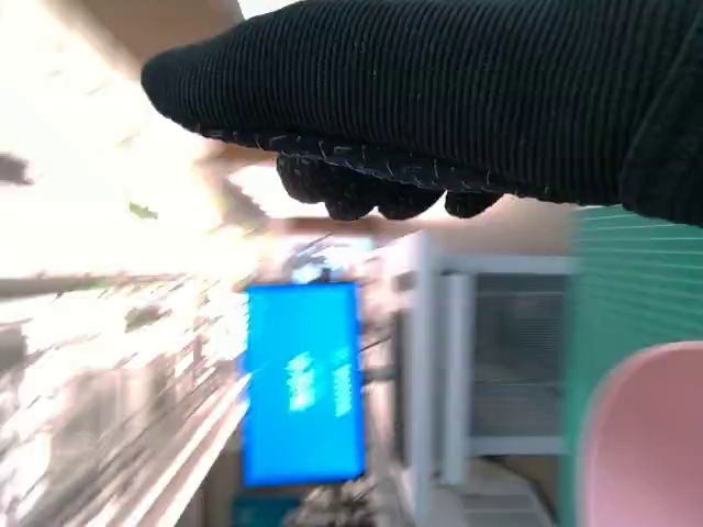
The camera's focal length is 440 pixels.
[request] How far does the point at (536, 313) lie from the point of view of this shot? [mm] Format: JSON
[reply] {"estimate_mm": 1204}
[request] Not the pixel distance, the real one: how far is the point at (640, 453) from the point at (536, 313)? [mm] Format: JSON
[reply] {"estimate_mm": 1079}
[request] Estimate the distance between the camera and the point at (635, 474). [mm] Format: JSON
[reply] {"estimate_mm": 196}
[request] Are the camera and the point at (640, 453) less than 400 millimetres apart? Format: JSON
[reply] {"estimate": true}
[request] How much distance separates the camera from the point at (667, 441)? [mm] Format: JSON
[reply] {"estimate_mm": 191}
